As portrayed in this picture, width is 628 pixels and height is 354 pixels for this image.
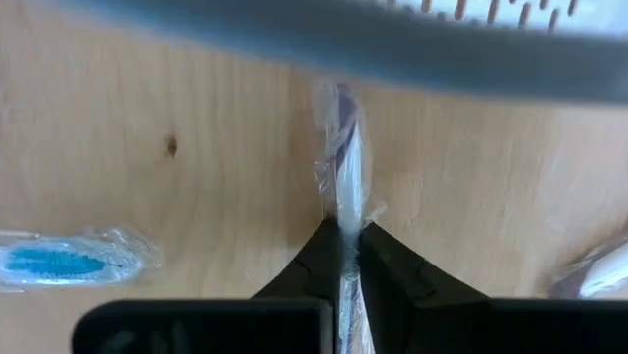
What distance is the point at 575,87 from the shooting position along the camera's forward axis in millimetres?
97

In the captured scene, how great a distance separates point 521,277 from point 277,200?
0.101 meters

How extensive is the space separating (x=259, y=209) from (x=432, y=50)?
68mm

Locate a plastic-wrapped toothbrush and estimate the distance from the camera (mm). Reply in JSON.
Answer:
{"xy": [345, 166], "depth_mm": 98}

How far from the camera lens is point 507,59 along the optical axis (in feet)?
0.303

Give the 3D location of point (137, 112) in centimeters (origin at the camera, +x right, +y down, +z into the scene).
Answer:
(-4.7, -1.7, 8.6)

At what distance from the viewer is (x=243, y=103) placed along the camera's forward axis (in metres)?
0.090

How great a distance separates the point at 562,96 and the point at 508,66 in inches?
0.89

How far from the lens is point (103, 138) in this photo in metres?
0.085

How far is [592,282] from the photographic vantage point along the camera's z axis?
121mm

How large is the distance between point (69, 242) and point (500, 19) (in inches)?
5.25

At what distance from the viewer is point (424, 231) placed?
0.368 feet

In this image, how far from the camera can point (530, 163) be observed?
0.370ft

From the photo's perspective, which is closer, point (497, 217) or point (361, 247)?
point (361, 247)

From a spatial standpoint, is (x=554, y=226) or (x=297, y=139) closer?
(x=297, y=139)

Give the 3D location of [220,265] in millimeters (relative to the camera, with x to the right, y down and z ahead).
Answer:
(-30, 28, 101)

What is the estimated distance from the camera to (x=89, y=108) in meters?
0.083
